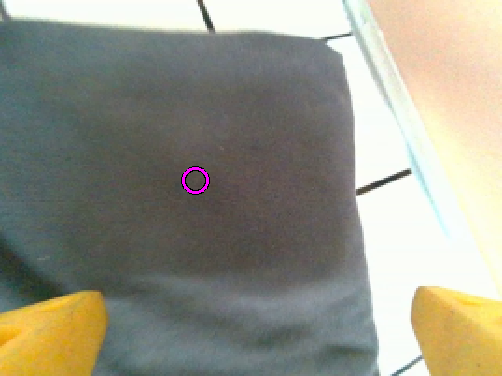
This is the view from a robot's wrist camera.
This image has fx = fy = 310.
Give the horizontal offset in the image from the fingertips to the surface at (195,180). With respect to the gripper tips, the lateral displacement of the surface at (195,180) is 3 centimeters left.
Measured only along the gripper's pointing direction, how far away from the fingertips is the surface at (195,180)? To be level with the surface at (195,180), the gripper must still advance 8 centimeters.
